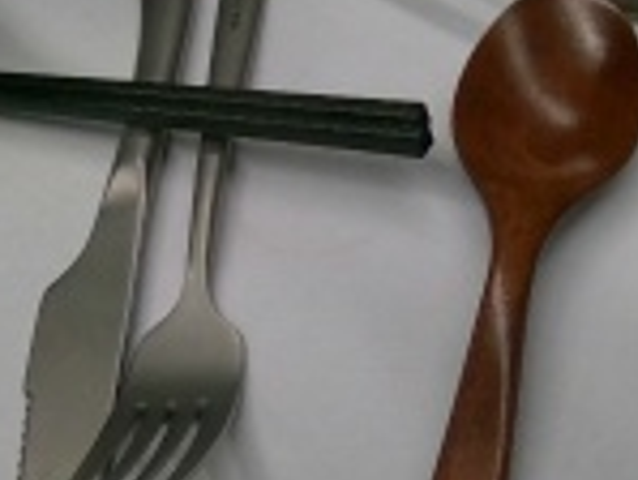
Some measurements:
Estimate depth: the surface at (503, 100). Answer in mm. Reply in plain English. It's roughly 200 millimetres from the lens.
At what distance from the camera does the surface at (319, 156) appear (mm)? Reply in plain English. The depth is 218 millimetres.
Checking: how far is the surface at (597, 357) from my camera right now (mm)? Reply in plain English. Roughly 170 millimetres.
